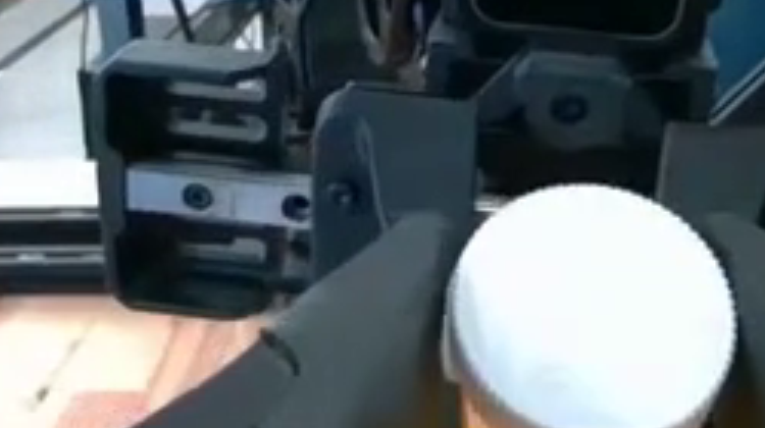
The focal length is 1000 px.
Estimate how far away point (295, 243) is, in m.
0.21
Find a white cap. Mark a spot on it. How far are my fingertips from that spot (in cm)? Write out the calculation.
Where the fingertips would meet: pixel (591, 263), depth ≈ 11.0 cm
White cap: pixel (488, 353), depth ≈ 8.4 cm
Forward = object depth − fingertip depth = 8.4 − 11.0 = -2.6 cm
Right of the fingertips ≈ -1.1 cm
Down from the fingertips ≈ 0.3 cm
Straight-line distance = √(forward² + right² + down²) = √((-2.6)² + (-1.1)² + 0.3²) = 2.8 cm
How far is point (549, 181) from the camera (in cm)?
19.4
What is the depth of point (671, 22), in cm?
18.8
